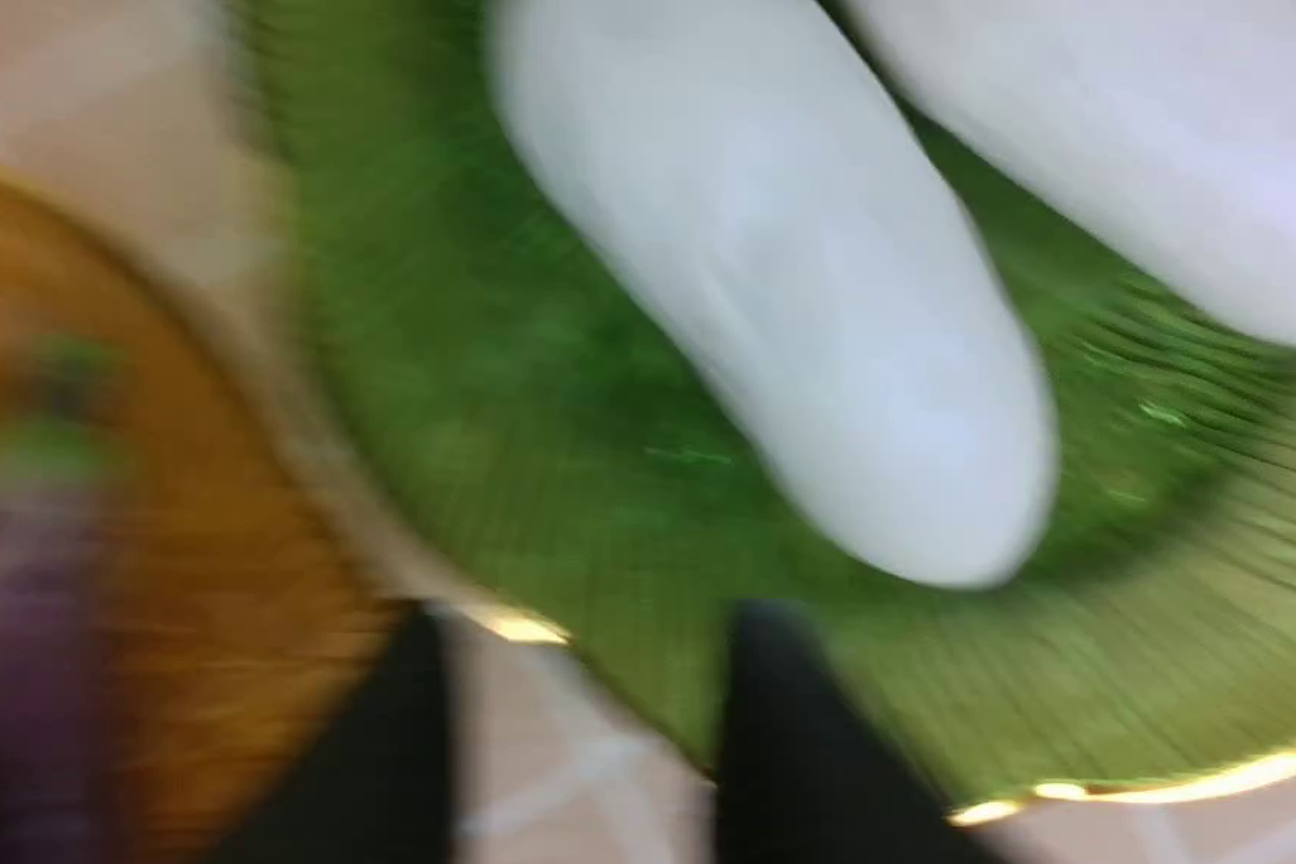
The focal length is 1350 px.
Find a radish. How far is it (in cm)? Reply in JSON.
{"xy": [713, 138], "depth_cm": 21.4}
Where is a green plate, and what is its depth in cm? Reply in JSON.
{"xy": [1286, 479], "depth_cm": 25.2}
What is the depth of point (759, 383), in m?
0.22
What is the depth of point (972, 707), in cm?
24.3
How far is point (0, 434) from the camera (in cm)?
22.9
